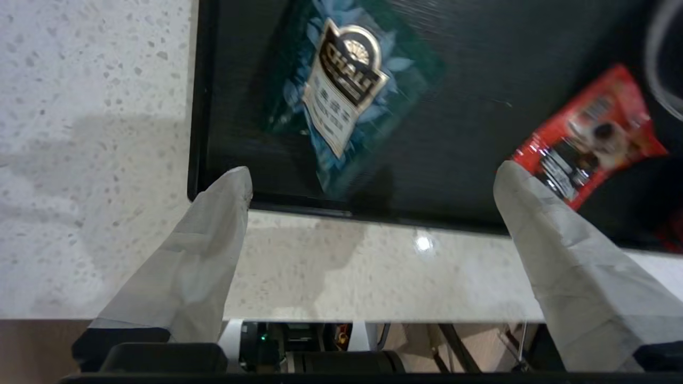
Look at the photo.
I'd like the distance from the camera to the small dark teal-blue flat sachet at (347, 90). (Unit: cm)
15.8 cm
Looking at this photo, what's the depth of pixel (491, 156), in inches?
7.7 in
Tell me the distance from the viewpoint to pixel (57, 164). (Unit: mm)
161 mm
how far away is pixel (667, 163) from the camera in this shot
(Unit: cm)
21.6 cm
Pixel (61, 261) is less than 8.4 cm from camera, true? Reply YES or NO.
NO
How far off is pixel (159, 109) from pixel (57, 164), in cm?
5.4 cm
